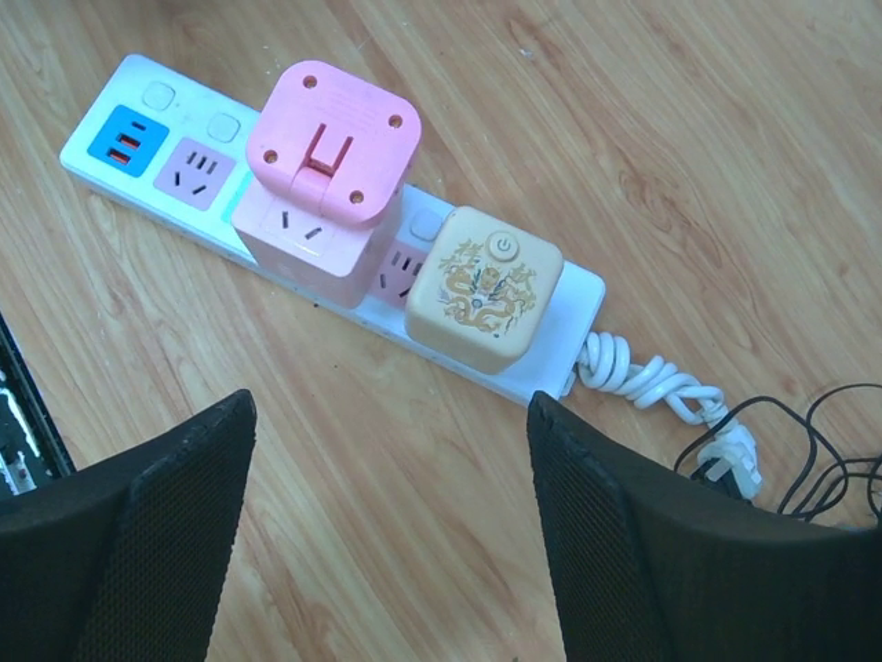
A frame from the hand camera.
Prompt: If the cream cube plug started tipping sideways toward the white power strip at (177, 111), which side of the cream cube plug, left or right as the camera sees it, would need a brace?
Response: Left

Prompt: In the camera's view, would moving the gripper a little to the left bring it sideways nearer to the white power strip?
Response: Yes

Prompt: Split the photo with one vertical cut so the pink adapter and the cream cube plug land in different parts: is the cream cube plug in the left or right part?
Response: Right

